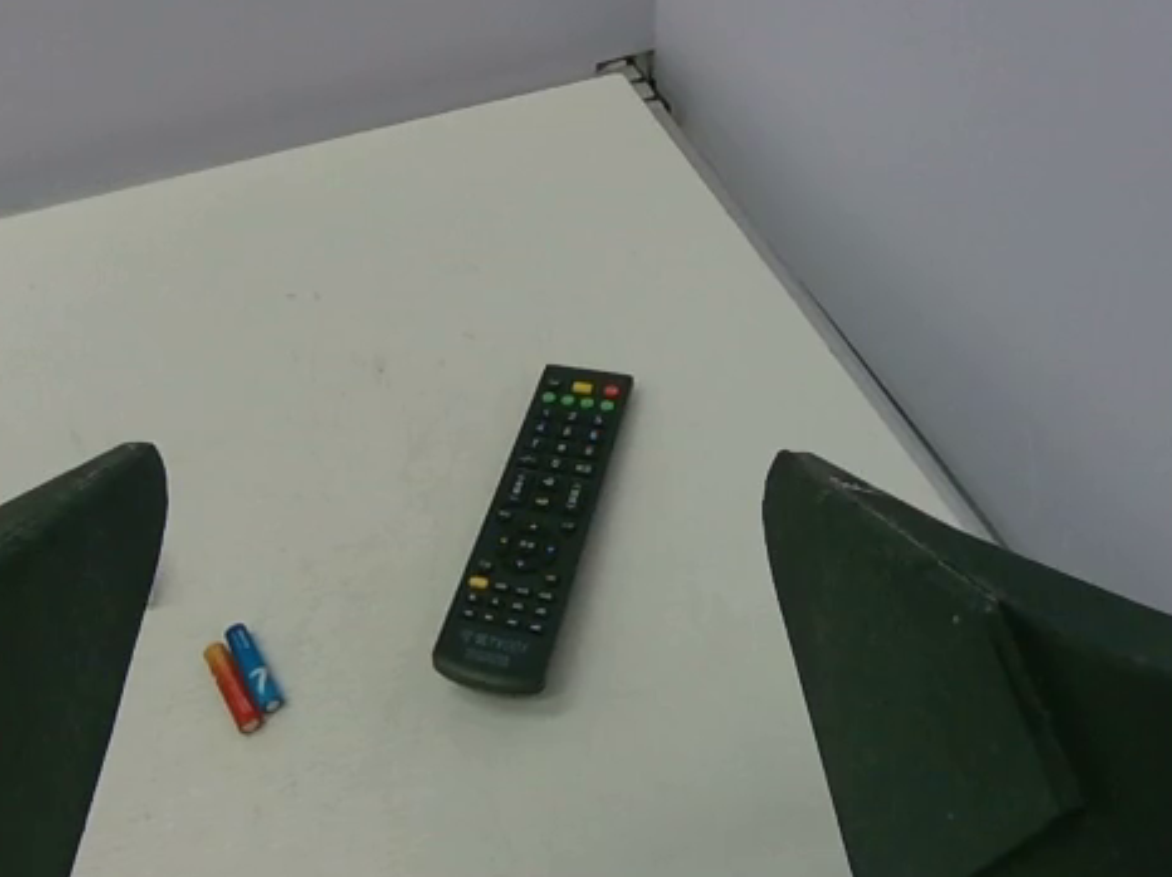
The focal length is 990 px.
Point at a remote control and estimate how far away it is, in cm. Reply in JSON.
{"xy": [499, 631], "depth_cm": 39.7}
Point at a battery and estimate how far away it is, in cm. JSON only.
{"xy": [260, 677], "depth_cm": 41.0}
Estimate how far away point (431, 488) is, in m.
0.48
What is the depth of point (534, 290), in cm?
57.7
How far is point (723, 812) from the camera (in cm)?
36.0
